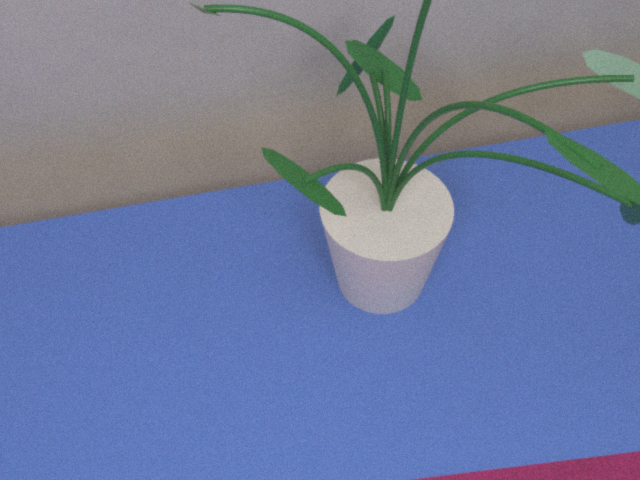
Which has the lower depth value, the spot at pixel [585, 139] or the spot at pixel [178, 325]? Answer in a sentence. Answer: Between the spot at pixel [585, 139] and the spot at pixel [178, 325], the one closer to the camera is the spot at pixel [178, 325].
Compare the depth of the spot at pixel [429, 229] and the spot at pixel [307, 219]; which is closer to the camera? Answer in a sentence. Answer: Between the spot at pixel [307, 219] and the spot at pixel [429, 229], the nearer to the camera turns out to be the spot at pixel [429, 229].
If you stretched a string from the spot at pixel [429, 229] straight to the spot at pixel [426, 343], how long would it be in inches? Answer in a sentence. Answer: From the spot at pixel [429, 229] to the spot at pixel [426, 343] it is 3.3 in.
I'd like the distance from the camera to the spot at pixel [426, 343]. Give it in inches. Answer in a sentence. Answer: Along the camera's viewing axis, the spot at pixel [426, 343] is 24.7 in out.
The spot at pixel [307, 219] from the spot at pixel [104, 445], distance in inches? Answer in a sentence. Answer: The straight-line distance between the spot at pixel [307, 219] and the spot at pixel [104, 445] is 8.6 in.
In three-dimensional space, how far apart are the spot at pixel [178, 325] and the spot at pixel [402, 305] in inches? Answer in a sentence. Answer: Measured point to point, the spot at pixel [178, 325] and the spot at pixel [402, 305] are 6.0 in apart.
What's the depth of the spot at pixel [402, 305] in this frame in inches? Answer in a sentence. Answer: The spot at pixel [402, 305] has a depth from the camera of 25.0 in.
